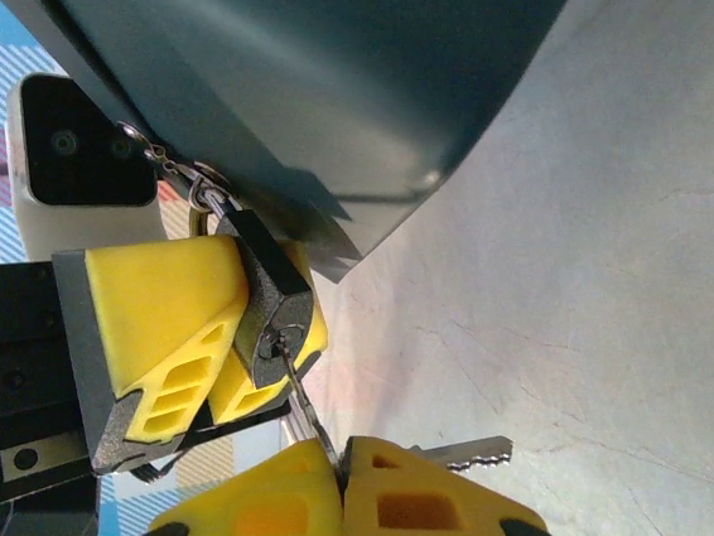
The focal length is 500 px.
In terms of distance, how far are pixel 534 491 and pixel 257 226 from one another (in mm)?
175

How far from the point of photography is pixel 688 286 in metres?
0.14

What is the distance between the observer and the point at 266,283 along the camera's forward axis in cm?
10.1

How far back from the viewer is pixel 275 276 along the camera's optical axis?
0.10m

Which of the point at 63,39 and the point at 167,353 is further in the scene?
the point at 167,353

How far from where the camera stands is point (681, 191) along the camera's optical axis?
0.470ft

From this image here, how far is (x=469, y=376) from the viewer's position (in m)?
0.25

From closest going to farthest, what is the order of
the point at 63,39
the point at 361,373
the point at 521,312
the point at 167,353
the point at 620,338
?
1. the point at 63,39
2. the point at 167,353
3. the point at 620,338
4. the point at 521,312
5. the point at 361,373

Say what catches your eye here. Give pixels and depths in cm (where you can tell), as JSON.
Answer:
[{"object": "key", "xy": [298, 386]}, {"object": "padlock", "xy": [271, 298], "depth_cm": 10.0}]

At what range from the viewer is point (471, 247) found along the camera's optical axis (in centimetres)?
24.3

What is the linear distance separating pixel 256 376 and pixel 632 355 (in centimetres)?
12.1

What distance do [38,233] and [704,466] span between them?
21.5cm

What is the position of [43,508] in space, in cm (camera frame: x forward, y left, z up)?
(21.1, 14.0, -10.8)

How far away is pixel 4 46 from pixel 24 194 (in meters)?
0.51

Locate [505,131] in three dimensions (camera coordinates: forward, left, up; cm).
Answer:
(21.3, -6.2, 5.7)

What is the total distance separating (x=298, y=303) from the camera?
0.339 feet

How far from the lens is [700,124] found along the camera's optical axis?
0.14 m

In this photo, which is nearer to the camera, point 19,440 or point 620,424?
point 19,440
